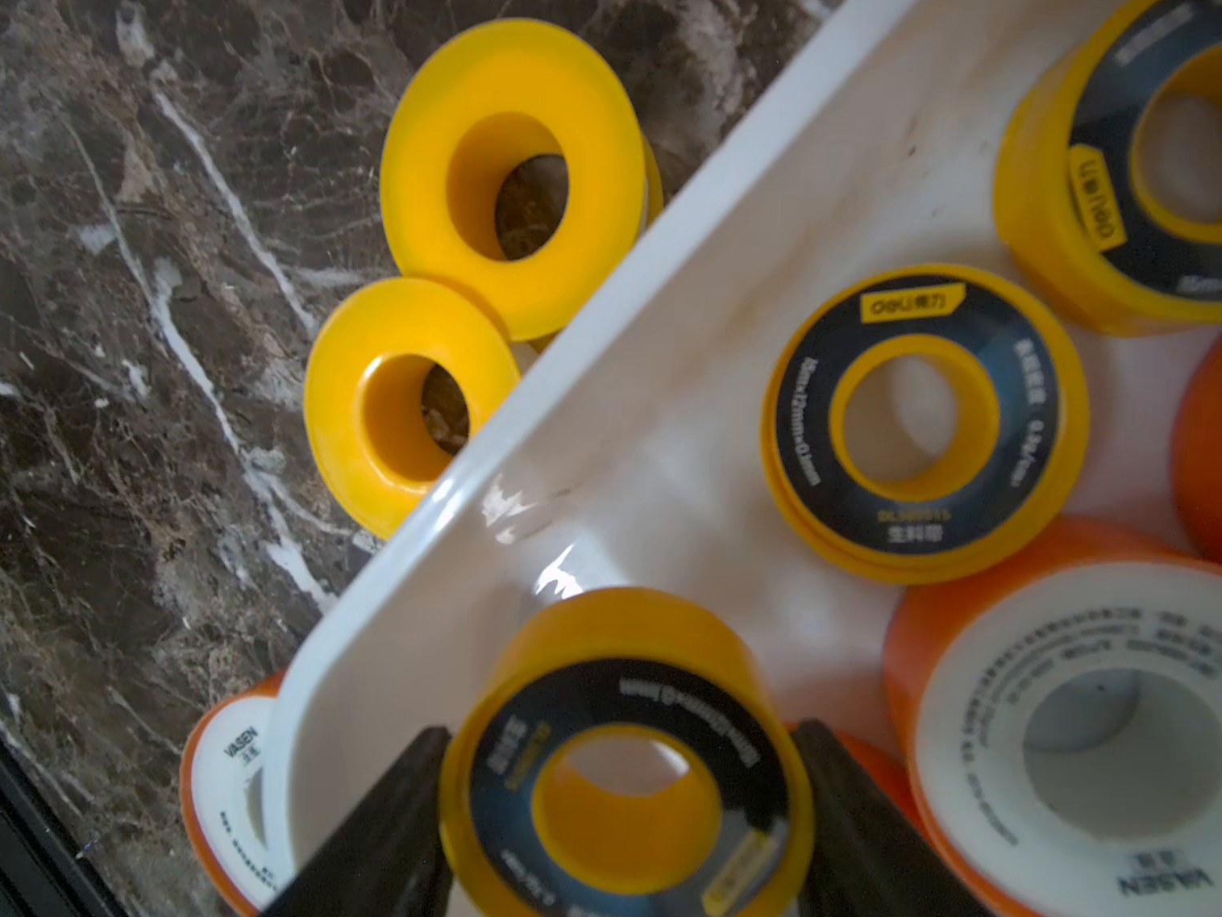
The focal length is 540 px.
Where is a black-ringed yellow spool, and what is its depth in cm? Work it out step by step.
Position in the image: (625, 662)
Edges: (445, 758), (799, 758)
Size in the image = 799 - 445 = 354 px
Real size ≈ 5.3 cm
Depth = focal length * real size / size in the image = 540 * 5.3 / 354 = 8.1 cm
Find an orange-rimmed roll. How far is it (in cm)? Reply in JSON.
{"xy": [1147, 730], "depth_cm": 10.8}
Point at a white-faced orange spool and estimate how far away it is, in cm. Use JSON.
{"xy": [222, 756], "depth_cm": 15.3}
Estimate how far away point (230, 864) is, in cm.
15.9
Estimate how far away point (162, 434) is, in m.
0.173
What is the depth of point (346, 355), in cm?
12.2
